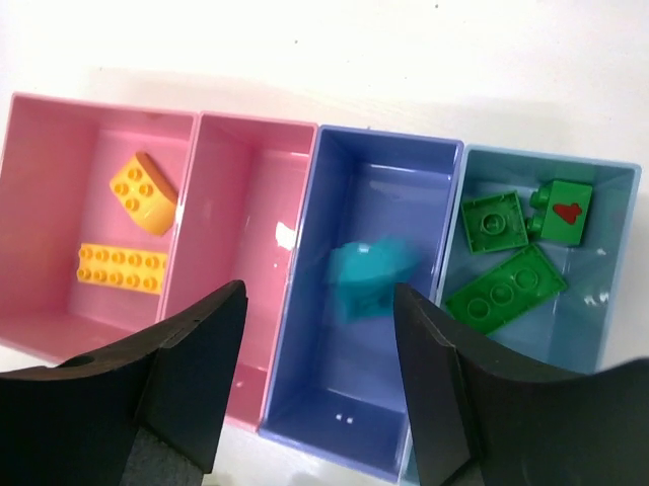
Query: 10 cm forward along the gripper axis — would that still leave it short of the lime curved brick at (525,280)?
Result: nope
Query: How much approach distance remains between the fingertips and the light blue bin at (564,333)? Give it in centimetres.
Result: approx. 2.0 cm
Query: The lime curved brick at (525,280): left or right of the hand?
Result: right
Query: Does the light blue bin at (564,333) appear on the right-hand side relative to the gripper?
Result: yep
